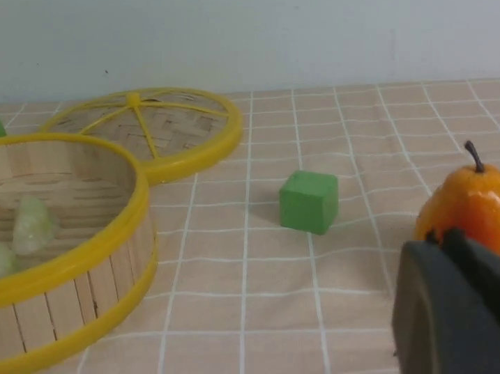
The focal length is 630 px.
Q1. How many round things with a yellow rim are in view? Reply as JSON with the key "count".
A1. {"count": 2}

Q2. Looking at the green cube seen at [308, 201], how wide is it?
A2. 1.9 in

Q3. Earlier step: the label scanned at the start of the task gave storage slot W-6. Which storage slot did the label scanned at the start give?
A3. Slot W-6

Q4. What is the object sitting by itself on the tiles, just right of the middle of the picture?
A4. A green cube

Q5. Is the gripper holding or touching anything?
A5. The dark gripper finger is in front of an orange fruit with a stem, but it isn't clear whether it is touching it.

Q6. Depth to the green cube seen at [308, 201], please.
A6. 18.7 in

